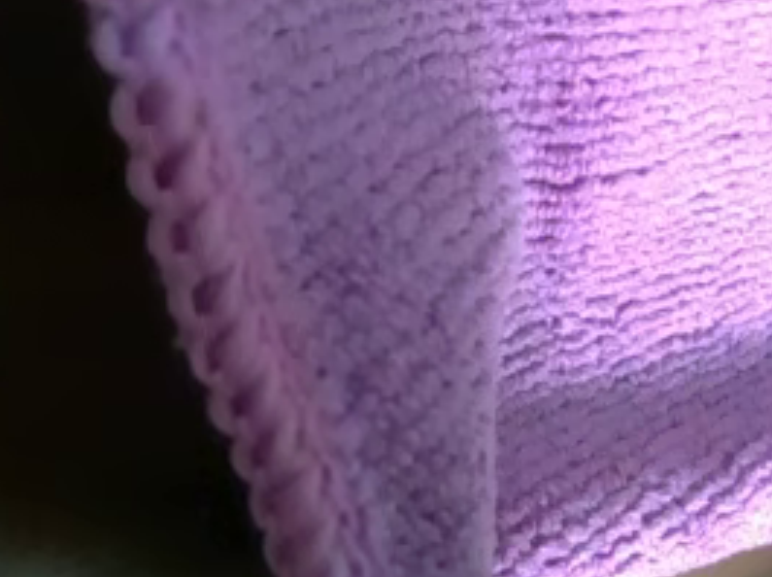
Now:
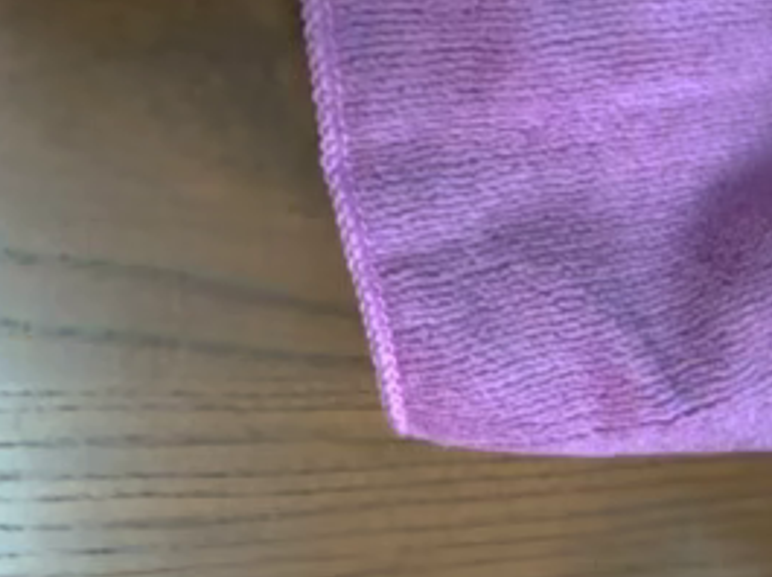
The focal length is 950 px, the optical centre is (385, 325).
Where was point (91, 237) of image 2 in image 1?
out of view
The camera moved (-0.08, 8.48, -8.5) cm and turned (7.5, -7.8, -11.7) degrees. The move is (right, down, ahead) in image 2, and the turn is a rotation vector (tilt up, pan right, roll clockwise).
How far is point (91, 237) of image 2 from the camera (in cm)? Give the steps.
Same point in image 1: out of view, so can't triangulate
Estimated depth ≈ 17.0 cm
